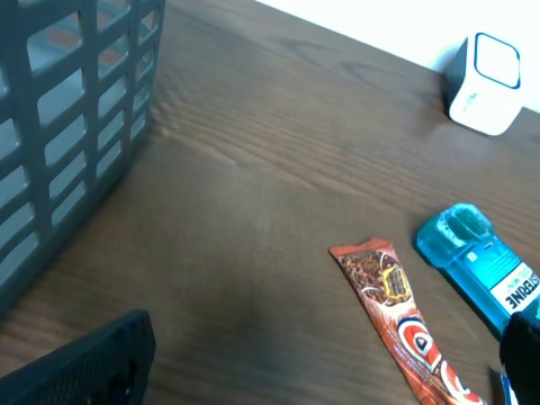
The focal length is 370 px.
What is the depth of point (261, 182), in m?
0.30
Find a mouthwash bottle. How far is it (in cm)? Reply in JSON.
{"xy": [501, 287], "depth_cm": 27.7}
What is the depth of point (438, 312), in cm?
28.3
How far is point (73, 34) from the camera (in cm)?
13.7
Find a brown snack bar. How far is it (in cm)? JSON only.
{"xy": [369, 262], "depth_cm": 26.7}
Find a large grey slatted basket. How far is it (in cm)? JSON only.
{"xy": [61, 54], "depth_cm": 12.8}
